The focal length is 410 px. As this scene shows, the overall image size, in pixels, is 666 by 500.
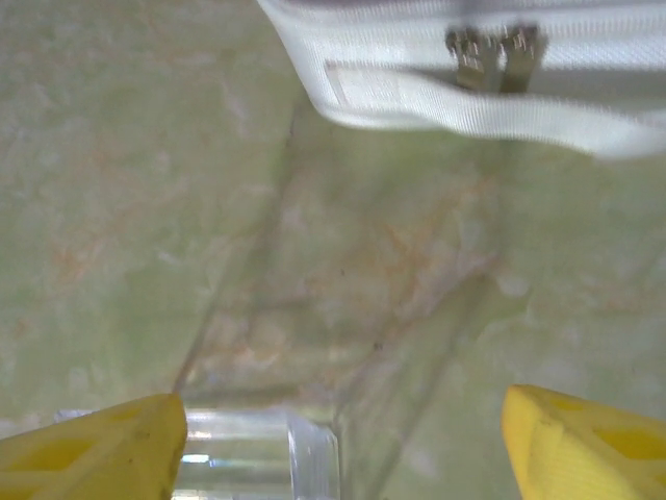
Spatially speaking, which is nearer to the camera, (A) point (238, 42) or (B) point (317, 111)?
(B) point (317, 111)

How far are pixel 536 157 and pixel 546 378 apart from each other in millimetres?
107

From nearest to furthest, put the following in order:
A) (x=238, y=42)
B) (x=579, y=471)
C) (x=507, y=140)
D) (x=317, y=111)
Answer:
(x=579, y=471) < (x=507, y=140) < (x=317, y=111) < (x=238, y=42)

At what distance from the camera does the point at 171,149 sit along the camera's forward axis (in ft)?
0.826

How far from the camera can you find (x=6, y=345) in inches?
9.91

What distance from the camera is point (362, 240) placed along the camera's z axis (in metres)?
0.215

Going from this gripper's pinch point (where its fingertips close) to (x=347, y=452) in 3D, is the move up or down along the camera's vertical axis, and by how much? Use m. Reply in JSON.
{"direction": "down", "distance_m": 0.062}

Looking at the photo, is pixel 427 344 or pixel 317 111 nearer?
pixel 427 344

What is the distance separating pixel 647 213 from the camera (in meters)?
0.187

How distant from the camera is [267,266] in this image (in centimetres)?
22.3

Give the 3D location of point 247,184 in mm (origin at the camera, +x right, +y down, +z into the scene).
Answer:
(-52, -38, 236)

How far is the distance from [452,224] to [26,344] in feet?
0.868

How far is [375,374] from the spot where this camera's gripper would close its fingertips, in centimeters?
11.2

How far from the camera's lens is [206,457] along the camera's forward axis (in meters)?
0.211

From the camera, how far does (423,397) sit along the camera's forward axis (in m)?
0.194

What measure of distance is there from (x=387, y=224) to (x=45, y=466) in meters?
0.171

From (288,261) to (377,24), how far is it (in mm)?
125

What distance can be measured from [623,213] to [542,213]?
0.117 ft

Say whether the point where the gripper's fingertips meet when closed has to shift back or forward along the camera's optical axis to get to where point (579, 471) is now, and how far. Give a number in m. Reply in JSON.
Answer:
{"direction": "back", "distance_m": 0.027}

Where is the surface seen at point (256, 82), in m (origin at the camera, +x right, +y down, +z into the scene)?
(-0.049, -0.103, 0.247)

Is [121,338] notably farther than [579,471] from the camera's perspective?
Yes

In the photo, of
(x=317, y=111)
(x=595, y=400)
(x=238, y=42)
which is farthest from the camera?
(x=238, y=42)

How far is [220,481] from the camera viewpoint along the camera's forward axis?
207mm

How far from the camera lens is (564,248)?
0.192 m

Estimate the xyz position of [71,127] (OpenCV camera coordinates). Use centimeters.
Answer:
(-18.1, -8.4, 27.4)

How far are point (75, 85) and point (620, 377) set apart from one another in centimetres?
36.7

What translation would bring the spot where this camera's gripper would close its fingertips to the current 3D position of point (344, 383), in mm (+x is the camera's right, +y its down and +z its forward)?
(3, 30, 110)
